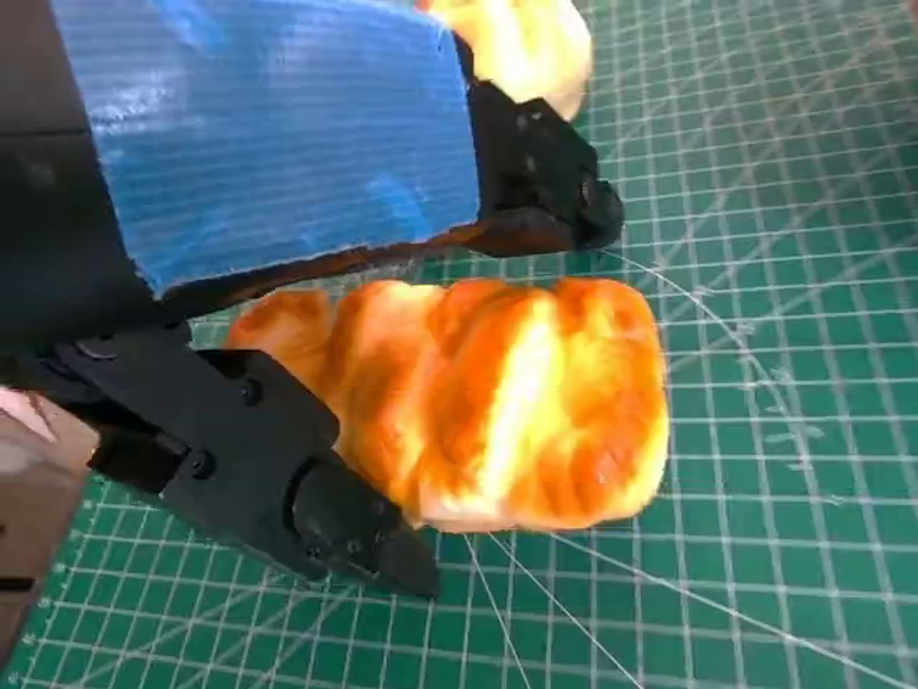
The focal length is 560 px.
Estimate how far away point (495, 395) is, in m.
0.109
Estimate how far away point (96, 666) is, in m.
0.155
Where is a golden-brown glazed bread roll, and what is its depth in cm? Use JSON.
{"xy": [498, 405], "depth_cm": 10.9}
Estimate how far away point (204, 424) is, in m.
0.077
